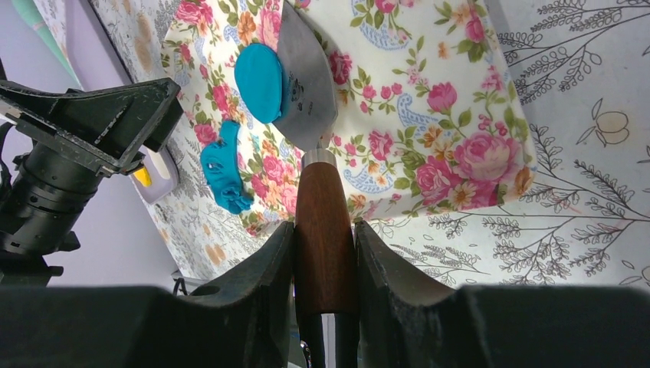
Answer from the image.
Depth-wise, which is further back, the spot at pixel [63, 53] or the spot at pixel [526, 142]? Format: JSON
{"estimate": "spot at pixel [63, 53]"}

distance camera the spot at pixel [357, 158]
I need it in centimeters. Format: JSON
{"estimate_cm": 22.4}

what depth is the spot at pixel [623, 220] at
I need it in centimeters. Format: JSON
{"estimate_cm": 13.9}

